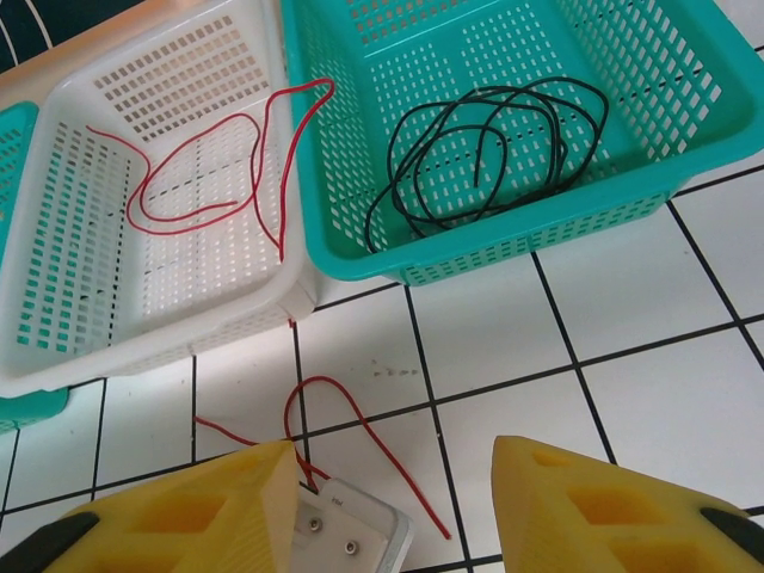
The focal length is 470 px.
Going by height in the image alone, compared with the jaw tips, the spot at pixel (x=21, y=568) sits lower.
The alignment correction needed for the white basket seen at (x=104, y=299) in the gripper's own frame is 26.4 cm left and 13.0 cm down.
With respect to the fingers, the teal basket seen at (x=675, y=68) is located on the right.
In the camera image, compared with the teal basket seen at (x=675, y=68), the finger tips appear lower.
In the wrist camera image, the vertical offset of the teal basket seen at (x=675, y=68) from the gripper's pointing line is 6.7 cm up.
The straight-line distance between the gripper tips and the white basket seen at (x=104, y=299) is 43.6 cm.
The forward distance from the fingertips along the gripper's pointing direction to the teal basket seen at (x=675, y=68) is 25.4 cm.
